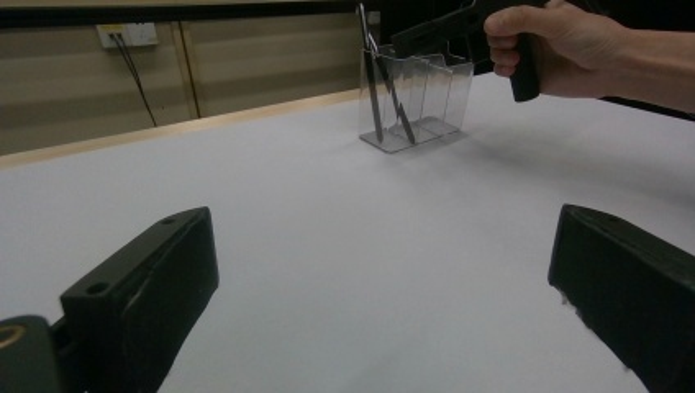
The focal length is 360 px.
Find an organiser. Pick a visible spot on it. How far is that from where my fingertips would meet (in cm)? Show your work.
Where the fingertips would meet: pixel (378, 220), depth ≈ 11.4 cm
Organiser: pixel (413, 87), depth ≈ 36.1 cm
Ahead = object depth - fingertip depth = 36.1 - 11.4 = 24.7 cm
Right of the fingertips ≈ 5.7 cm
Down from the fingertips ≈ -11.9 cm
Distance = √(ahead² + right² + down²) = √(24.7² + 5.7² + (-11.9)²) = 28.0 cm
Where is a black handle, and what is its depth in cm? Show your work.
Pixel: (525, 77)
Opposite edges: (517, 44), (528, 99)
Size in pixels = √((528 - 517)² + (99 - 44)²) = 56 px
Actual size ≈ 5.2 cm
Depth = focal length × actual size / size in pixels = 360 × 5.2 / 56 = 33.4 cm
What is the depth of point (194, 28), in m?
1.33
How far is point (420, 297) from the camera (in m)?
0.22
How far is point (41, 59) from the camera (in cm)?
109.7
